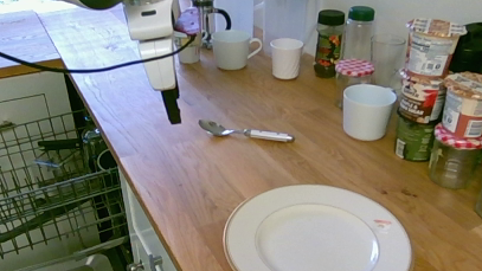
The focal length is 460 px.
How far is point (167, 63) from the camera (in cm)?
67.5
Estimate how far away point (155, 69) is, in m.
0.68
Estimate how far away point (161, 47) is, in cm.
66.6
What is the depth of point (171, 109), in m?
0.78
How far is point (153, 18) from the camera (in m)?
0.66
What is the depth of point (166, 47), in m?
0.67
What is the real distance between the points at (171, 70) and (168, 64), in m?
0.01
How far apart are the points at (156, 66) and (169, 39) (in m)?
0.04
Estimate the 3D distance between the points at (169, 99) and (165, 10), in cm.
14.9
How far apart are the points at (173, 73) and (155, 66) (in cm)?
2.8
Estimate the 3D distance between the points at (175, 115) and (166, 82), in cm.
10.4
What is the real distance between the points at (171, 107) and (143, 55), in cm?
12.4
